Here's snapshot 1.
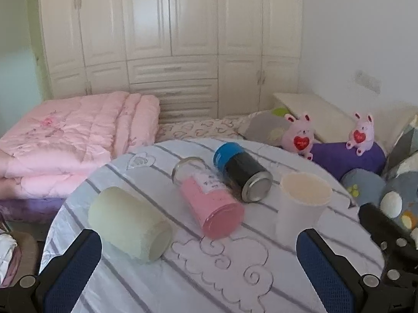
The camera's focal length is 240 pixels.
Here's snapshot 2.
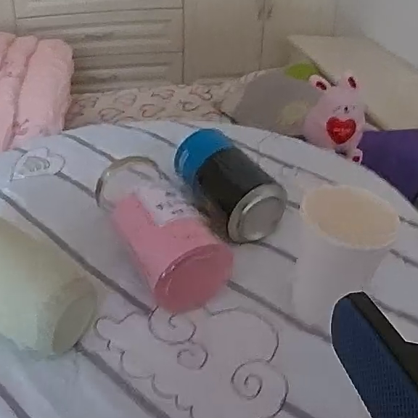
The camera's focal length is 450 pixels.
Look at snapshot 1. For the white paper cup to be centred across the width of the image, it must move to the left.
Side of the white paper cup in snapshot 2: right.
